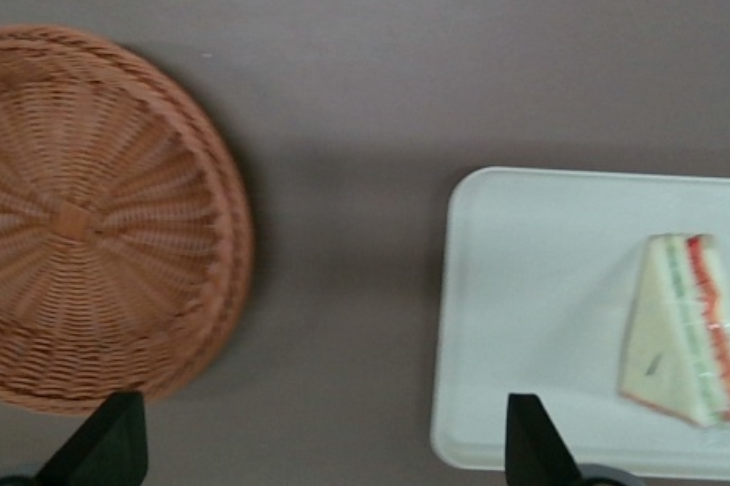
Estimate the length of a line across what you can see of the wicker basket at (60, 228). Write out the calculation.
Actual size ≈ 29.0 cm
Opposite edges: (58, 27), (58, 412)
Size in pixels = 412 - 27 = 385 px
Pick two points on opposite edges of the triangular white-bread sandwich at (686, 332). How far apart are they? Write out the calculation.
Actual size ≈ 14.0 cm
Opposite edges: (686, 235), (686, 418)
Size in pixels = 418 - 235 = 183 px
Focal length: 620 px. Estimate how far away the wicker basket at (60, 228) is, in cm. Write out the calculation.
Distance from the camera = focal length × actual size / size in pixels = 620 × 29.0 / 385 = 46.7 cm
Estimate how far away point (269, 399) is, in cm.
52.9
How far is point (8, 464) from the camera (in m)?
0.551
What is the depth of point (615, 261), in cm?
49.3
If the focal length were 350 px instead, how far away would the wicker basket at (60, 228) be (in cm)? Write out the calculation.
Distance from the camera = focal length × actual size / size in pixels = 350 × 29.0 / 385 = 26.4 cm
